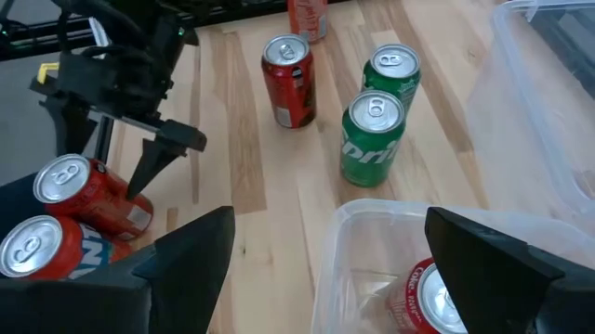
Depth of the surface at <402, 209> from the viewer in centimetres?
22.4 centimetres
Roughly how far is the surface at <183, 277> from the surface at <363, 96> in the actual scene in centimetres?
28.0 centimetres
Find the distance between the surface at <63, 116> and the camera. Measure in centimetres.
30.3 centimetres
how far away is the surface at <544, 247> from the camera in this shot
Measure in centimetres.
21.1 centimetres
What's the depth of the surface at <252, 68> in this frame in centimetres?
52.1 centimetres
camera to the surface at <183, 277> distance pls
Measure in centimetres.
7.0 centimetres
